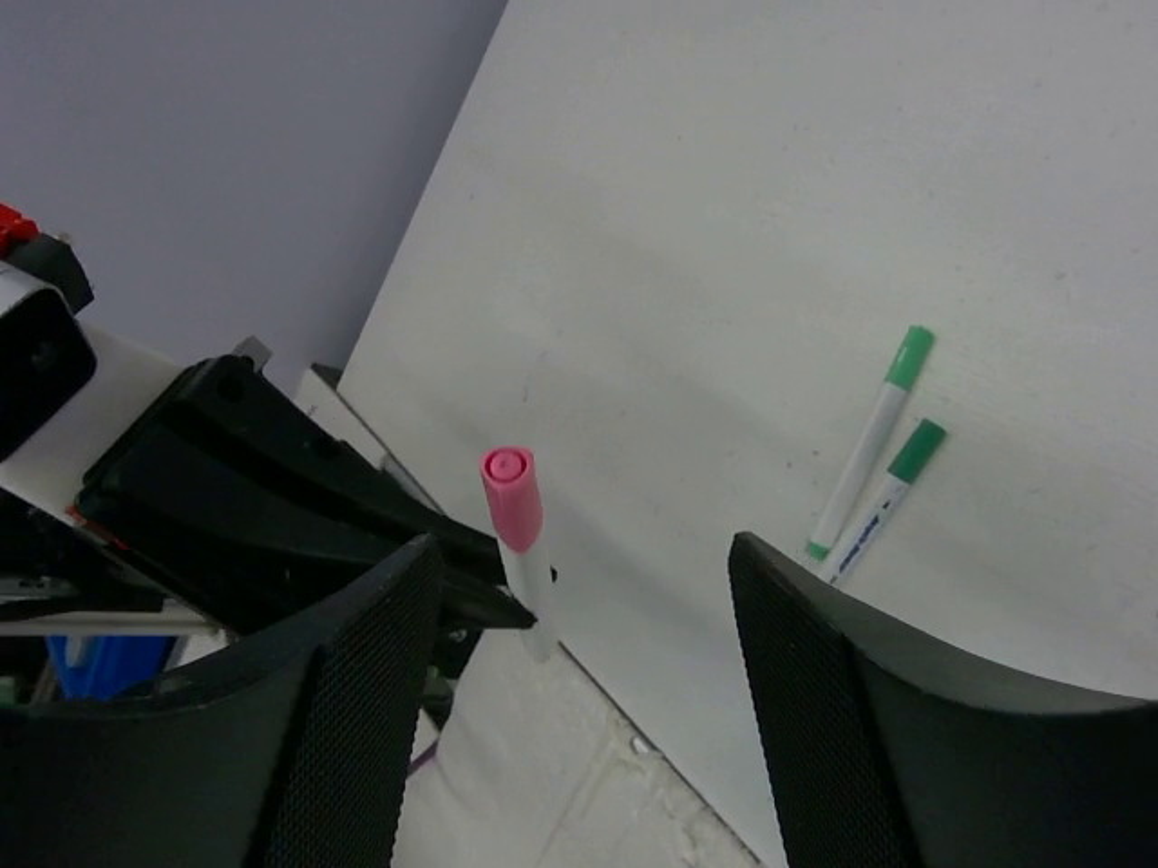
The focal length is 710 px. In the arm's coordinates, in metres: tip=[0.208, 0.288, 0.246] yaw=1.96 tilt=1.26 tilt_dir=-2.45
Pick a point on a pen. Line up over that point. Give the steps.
Pen: pixel (520, 527)
Where the gripper would land: (945, 589)
Offset right in the picture ≈ -0.025 m
Offset up in the picture ≈ 0.004 m
Picture right, in the arm's axes = (cos(yaw), sin(yaw)) = (cos(1.96), sin(1.96)) = (-0.379, 0.925)
Picture up, in the arm's axes = (-sin(yaw), cos(yaw)) = (-0.925, -0.379)
Move = offset right × picture right + offset up × picture up = -0.025 × (-0.379, 0.925) + 0.004 × (-0.925, -0.379) = (0.006, -0.025) m
Goal = tip + move = (0.208, 0.288) + (0.006, -0.025) = (0.214, 0.263) m
Length of the move = √(0.006² + (-0.025)²) = 0.026 m
Lined up before moving (within 0.02 m)? 0.026 ≥ 0.02, so no
